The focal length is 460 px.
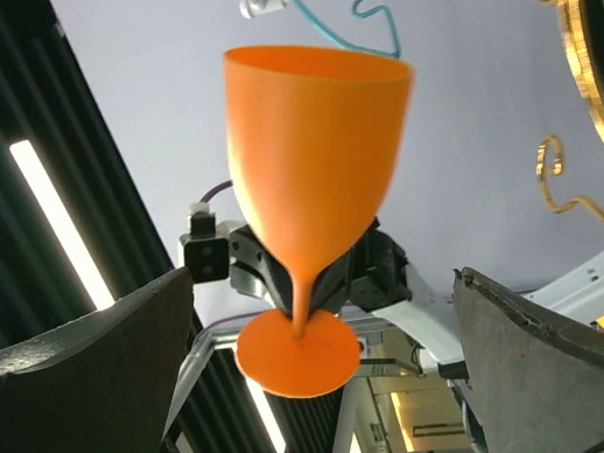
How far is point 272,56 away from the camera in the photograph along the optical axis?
219 millimetres

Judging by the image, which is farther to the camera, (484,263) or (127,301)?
(484,263)

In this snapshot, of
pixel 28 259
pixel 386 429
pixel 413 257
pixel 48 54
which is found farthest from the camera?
pixel 386 429

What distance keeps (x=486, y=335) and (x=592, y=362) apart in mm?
44

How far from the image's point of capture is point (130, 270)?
2.457 m

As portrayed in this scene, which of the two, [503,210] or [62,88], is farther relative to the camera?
[62,88]

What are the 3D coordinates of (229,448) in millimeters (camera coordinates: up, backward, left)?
(-1441, -2957, 471)

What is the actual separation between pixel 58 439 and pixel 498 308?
94mm

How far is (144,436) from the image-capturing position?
0.366 ft

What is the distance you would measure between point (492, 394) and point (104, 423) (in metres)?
0.089

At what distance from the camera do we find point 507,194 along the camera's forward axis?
2.448ft

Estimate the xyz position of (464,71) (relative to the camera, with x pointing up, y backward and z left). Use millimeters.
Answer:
(235, -679, -248)

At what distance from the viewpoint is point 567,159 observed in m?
0.699

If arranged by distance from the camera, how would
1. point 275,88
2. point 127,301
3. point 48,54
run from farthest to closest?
point 48,54 > point 275,88 > point 127,301

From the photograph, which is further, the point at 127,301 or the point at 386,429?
the point at 386,429

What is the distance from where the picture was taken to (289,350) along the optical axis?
256 millimetres

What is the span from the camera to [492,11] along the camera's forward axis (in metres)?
0.636

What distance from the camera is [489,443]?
0.375 ft

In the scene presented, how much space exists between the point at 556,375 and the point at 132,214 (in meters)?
2.646

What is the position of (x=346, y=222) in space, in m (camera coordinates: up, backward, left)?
(0.002, -0.201, -0.020)

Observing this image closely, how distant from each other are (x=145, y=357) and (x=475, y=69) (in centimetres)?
69.2

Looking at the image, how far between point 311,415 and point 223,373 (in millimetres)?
1290

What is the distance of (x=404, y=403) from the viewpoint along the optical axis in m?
3.954
